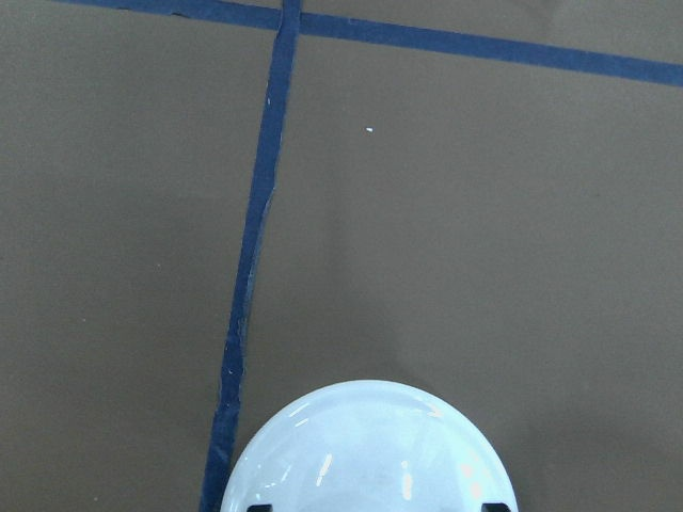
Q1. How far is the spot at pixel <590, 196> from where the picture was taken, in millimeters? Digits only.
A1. 205

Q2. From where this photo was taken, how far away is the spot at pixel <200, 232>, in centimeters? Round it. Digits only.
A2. 20

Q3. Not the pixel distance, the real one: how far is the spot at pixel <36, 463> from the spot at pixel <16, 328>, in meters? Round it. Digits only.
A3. 0.05

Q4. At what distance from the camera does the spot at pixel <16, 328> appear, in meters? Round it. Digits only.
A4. 0.20

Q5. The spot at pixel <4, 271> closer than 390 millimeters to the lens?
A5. yep

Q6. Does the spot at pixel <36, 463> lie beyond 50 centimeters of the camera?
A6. nope

